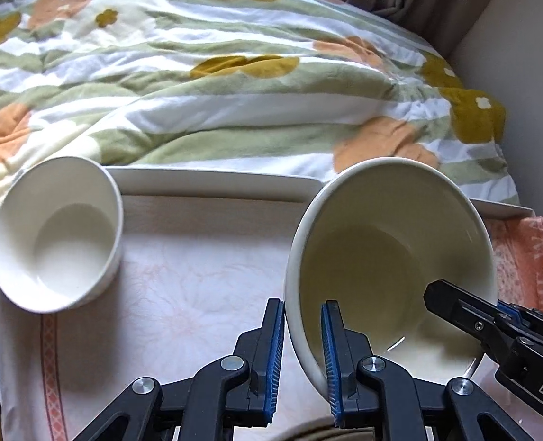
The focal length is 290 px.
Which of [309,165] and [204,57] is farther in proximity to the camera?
[204,57]

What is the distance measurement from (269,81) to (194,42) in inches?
10.97

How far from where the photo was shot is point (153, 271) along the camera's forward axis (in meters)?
0.212

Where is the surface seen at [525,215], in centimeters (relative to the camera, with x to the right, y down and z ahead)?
(38.5, -1.3, 32.1)

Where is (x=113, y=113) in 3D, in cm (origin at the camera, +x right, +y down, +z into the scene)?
(-27.8, -18.7, 43.3)

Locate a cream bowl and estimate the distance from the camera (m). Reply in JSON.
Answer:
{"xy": [388, 266], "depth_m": 0.144}

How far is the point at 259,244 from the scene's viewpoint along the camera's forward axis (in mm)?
240

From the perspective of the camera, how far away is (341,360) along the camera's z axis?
74 millimetres

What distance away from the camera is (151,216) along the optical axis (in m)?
0.227

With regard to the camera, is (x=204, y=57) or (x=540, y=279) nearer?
(x=540, y=279)

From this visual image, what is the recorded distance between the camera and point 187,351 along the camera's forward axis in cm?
19.3

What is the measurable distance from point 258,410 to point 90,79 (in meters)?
0.687

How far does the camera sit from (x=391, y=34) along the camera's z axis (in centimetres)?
82.7

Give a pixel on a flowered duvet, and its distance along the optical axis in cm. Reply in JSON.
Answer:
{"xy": [209, 62], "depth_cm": 56.6}

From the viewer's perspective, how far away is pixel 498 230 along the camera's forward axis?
328mm

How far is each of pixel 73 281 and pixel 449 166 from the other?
0.750 meters

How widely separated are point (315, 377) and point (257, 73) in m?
0.512

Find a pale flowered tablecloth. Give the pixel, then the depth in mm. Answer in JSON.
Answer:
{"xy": [189, 285], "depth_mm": 214}

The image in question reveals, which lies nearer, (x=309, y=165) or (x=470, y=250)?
(x=470, y=250)

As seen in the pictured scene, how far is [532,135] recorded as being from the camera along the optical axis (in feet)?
2.208
